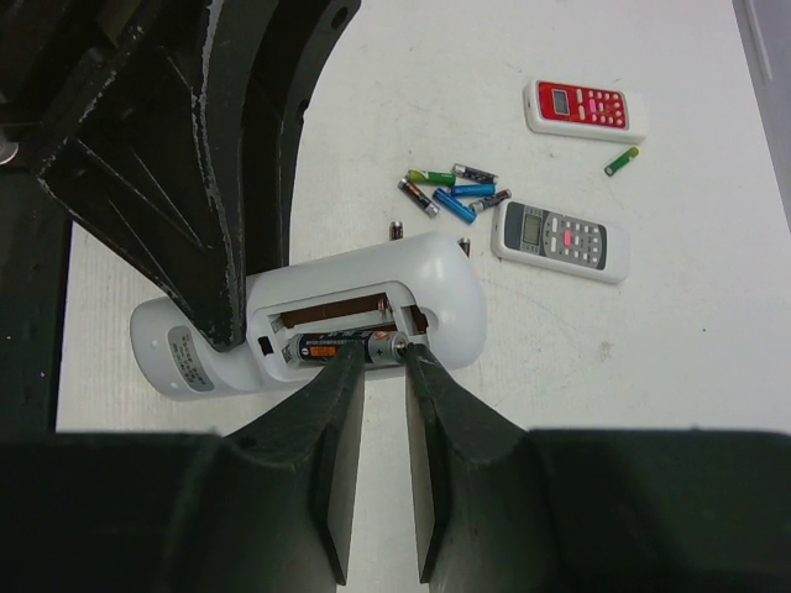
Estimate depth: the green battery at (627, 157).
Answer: 48.5 centimetres
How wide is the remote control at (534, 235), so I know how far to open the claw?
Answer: 5.2 centimetres
